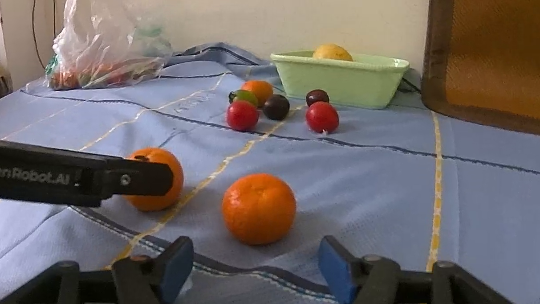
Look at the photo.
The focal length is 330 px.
Quick one: the orange at pixel column 258, row 207 or the brown woven cushion, which is farther out from the camera?
the brown woven cushion
How broad is the orange at pixel column 258, row 207? [centimetres]
~3.8 cm
I'd like the distance from the camera to the light green basket. [centimetres]
~35.2 cm
